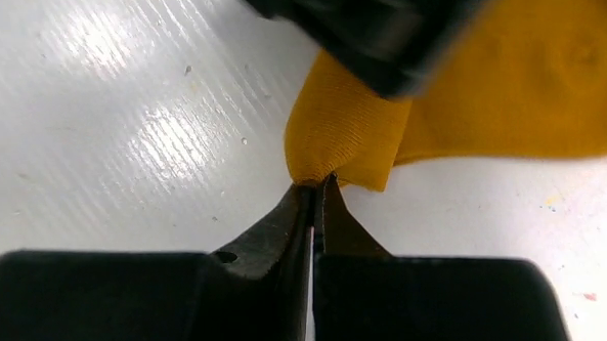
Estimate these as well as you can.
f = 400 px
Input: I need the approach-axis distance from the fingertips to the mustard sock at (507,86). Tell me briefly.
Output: Around 4.2 cm to go.
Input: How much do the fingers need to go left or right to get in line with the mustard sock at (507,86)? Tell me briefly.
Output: Approximately 7.9 cm to the right.
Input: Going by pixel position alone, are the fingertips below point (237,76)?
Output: Yes.
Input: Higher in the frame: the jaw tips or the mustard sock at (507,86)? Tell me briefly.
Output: In the frame, the mustard sock at (507,86) appears higher than the jaw tips.
